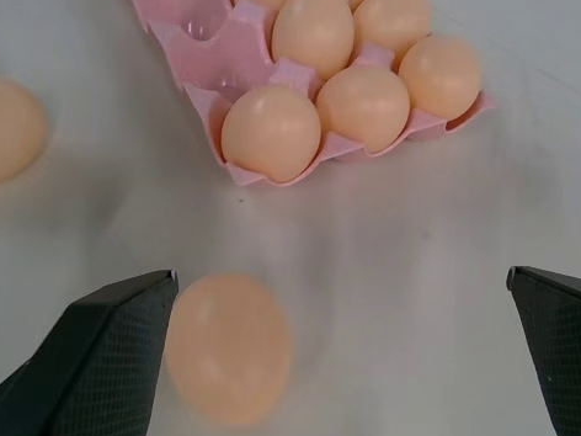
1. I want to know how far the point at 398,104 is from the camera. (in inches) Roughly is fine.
The point at 398,104 lies at roughly 8in from the camera.
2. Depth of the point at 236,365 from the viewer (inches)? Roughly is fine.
The z-distance from the camera to the point at 236,365 is 6in.
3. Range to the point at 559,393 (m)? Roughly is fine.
The z-distance from the camera to the point at 559,393 is 0.08m.
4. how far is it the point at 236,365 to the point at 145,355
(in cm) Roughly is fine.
The actual distance between the point at 236,365 and the point at 145,355 is close to 7cm.
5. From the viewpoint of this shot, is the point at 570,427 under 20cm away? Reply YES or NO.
YES
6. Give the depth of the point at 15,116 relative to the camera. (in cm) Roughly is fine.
In camera coordinates, the point at 15,116 has a depth of 20cm.
